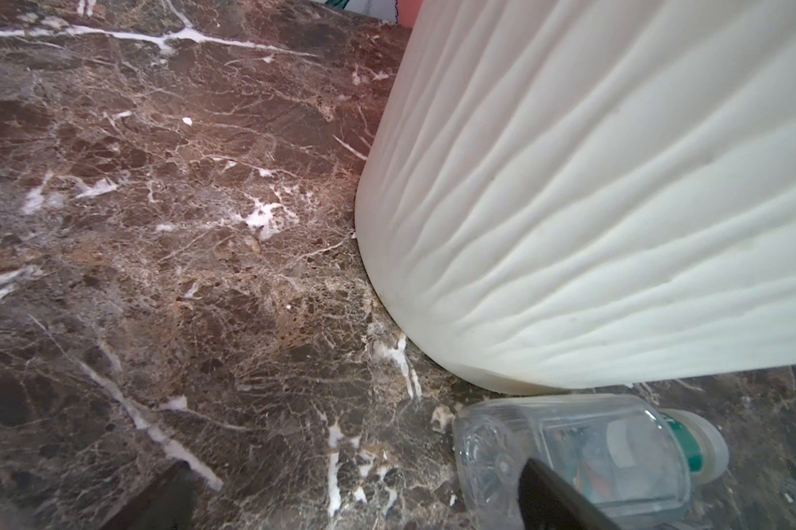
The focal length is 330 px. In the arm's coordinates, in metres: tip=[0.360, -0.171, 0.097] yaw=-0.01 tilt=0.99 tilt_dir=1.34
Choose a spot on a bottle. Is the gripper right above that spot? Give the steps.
Bottle: pixel (603, 438)
Spot straight below the gripper: (297, 479)
Gap right in the image ≈ 0.137 m
Gap up in the image ≈ 0.014 m
Image right, in the arm's axes = (cos(yaw), sin(yaw)) = (cos(-0.01), sin(-0.01)) = (1.000, -0.010)
Image up, in the arm's axes = (-sin(yaw), cos(yaw)) = (0.010, 1.000)
Move = gap right × image right + gap up × image up = 0.137 × (1.000, -0.010) + 0.014 × (0.010, 1.000) = (0.137, 0.013) m
Goal = tip + move = (0.360, -0.171) + (0.137, 0.013) = (0.497, -0.158) m
Distance to move = √(0.137² + 0.013²) = 0.138 m
Lined up (within 0.02 m)? 0.138 ≥ 0.02, so no
